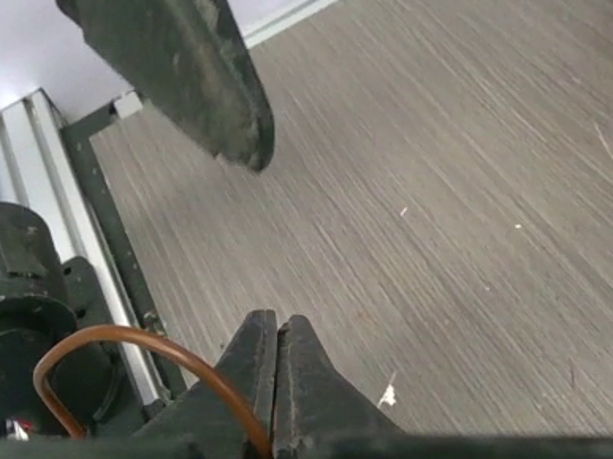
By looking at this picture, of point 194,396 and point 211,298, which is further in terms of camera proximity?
point 211,298

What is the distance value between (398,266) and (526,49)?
0.630 ft

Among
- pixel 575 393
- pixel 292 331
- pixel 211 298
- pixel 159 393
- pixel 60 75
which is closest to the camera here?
pixel 292 331

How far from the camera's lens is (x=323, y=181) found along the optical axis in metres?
0.464

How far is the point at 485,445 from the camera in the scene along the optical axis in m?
0.035

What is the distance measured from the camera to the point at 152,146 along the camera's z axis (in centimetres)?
52.9

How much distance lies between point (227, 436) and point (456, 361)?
0.305 m

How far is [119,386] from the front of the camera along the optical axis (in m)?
0.398

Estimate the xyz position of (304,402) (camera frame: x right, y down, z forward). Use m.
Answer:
(0.000, 0.023, 0.092)

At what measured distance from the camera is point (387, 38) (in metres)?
0.528

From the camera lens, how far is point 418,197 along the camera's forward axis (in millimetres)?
436

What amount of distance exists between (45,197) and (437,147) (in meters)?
0.299

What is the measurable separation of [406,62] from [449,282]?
190 millimetres

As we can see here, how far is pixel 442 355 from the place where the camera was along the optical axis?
372mm

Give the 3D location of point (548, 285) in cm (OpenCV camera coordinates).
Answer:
(13.3, 3.1, 37.9)

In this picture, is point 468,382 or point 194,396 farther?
point 468,382

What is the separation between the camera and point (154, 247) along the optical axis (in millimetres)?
471

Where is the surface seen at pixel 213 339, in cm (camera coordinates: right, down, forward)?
(-5.7, 6.7, 41.6)

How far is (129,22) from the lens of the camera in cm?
12.2

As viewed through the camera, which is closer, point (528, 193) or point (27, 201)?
point (528, 193)

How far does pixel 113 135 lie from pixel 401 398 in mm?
323

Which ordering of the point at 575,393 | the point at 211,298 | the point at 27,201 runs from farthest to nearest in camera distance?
the point at 27,201 > the point at 211,298 > the point at 575,393
